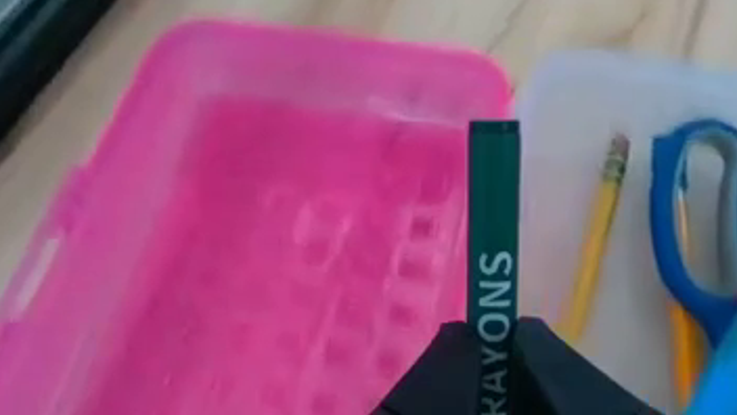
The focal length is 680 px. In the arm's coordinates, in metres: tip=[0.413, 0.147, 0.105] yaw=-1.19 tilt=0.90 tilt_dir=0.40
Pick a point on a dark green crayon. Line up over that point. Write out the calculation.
Dark green crayon: pixel (490, 307)
Going straight down, the gripper lands at: (498, 355)
Error right in the picture ≈ -0.002 m
Error up in the picture ≈ 0.001 m
Picture right, in the arm's axes = (cos(yaw), sin(yaw)) = (cos(-1.19), sin(-1.19)) = (0.372, -0.928)
Picture up, in the arm's axes = (-sin(yaw), cos(yaw)) = (0.928, 0.372)
Move = error right · picture right + error up · picture up = -0.002 · (0.372, -0.928) + 0.001 · (0.928, 0.372) = (0.000, 0.002) m
Target = tip + move = (0.413, 0.147) + (0.000, 0.002) = (0.413, 0.149) m
Length of the move = √(0.000² + 0.002²) = 0.002 m
Already lined up (within 0.02 m)? 0.002 < 0.02, so yes
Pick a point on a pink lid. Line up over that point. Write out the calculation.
Pink lid: pixel (275, 263)
Going straight down, the gripper lands at: (498, 355)
Error right in the picture ≈ -0.067 m
Error up in the picture ≈ 0.071 m
Picture right, in the arm's axes = (cos(yaw), sin(yaw)) = (cos(-1.19), sin(-1.19)) = (0.372, -0.928)
Picture up, in the arm's axes = (-sin(yaw), cos(yaw)) = (0.928, 0.372)
Move = error right · picture right + error up · picture up = -0.067 · (0.372, -0.928) + 0.071 · (0.928, 0.372) = (0.041, 0.089) m
Target = tip + move = (0.413, 0.147) + (0.041, 0.089) = (0.454, 0.236) m
Length of the move = √(0.041² + 0.089²) = 0.098 m
Already lined up (within 0.02 m)? 0.098 ≥ 0.02, so no
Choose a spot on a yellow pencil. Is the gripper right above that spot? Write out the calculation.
Yellow pencil: pixel (595, 242)
Going straight down, the gripper lands at: (498, 355)
Error right in the picture ≈ 0.040 m
Error up in the picture ≈ 0.075 m
Picture right, in the arm's axes = (cos(yaw), sin(yaw)) = (cos(-1.19), sin(-1.19)) = (0.372, -0.928)
Picture up, in the arm's axes = (-sin(yaw), cos(yaw)) = (0.928, 0.372)
Move = error right · picture right + error up · picture up = 0.040 · (0.372, -0.928) + 0.075 · (0.928, 0.372) = (0.084, -0.009) m
Target = tip + move = (0.413, 0.147) + (0.084, -0.009) = (0.497, 0.138) m
Length of the move = √(0.084² + (-0.009)²) = 0.084 m
Lined up (within 0.02 m)? 0.084 ≥ 0.02, so no
